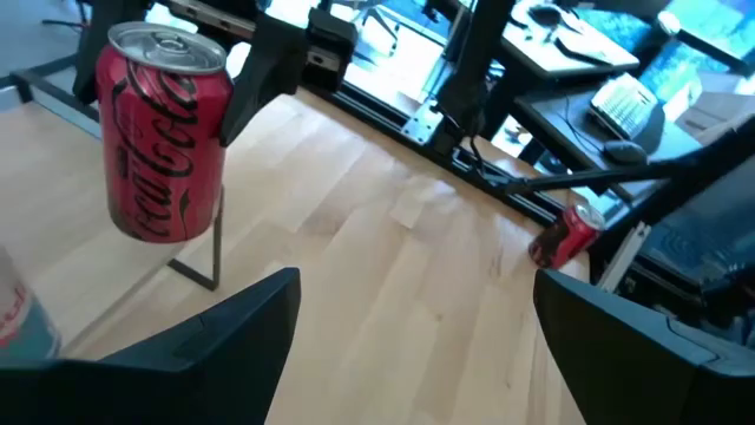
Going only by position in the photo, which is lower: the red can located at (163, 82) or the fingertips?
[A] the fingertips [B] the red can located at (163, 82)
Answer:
A
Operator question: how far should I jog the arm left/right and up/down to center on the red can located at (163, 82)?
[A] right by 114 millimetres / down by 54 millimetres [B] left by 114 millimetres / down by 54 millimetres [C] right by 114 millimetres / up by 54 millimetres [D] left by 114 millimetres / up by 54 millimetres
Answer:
D
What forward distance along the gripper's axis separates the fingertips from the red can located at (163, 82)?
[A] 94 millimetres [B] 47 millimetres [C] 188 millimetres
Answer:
A
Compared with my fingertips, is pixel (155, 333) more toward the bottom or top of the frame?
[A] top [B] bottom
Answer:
B
